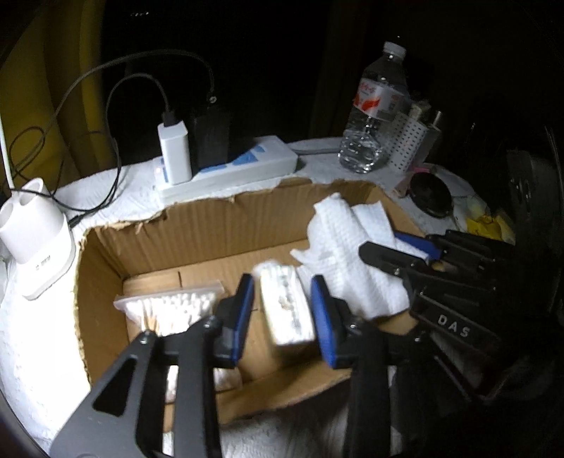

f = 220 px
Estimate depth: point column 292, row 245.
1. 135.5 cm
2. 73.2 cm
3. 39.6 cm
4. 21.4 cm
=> 4
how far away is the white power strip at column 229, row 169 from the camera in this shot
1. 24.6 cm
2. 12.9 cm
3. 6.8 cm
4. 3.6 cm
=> 1
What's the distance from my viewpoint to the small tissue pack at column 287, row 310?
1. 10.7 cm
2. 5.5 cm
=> 1
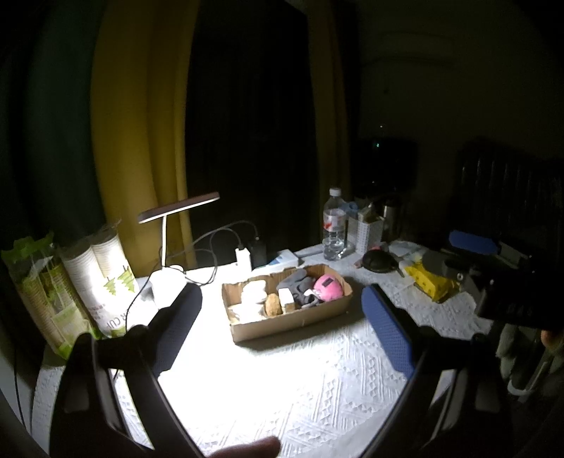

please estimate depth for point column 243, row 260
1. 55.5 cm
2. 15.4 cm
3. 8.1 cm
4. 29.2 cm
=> 1
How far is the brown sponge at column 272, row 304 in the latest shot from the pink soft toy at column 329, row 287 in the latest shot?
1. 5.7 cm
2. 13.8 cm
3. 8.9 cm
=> 2
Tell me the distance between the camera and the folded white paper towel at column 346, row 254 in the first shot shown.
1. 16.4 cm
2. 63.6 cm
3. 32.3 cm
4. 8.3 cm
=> 1
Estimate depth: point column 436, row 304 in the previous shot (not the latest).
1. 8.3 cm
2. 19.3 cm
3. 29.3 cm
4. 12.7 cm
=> 1
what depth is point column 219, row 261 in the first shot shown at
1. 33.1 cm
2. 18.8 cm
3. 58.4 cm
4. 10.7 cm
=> 2
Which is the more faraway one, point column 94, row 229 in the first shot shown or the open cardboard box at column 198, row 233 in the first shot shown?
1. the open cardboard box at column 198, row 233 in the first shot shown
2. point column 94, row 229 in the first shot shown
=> 1
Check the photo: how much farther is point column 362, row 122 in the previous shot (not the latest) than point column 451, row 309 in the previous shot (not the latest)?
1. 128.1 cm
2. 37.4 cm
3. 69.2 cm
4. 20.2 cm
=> 4
